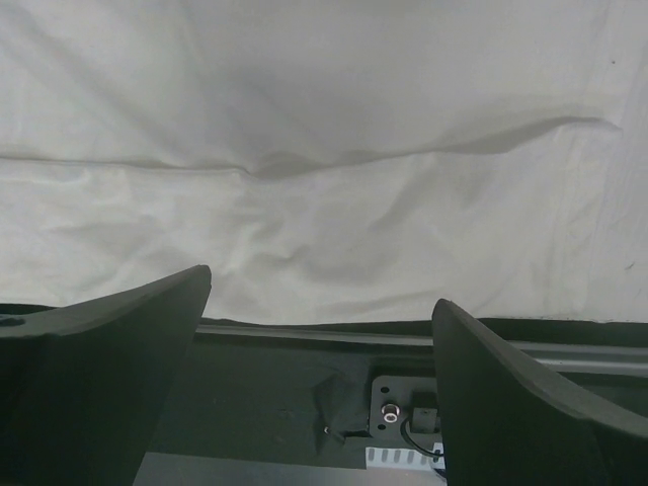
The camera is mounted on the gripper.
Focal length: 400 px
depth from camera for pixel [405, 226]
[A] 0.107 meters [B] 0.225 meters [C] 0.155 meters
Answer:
[B]
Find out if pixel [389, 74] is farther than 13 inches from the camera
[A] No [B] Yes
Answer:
[A]
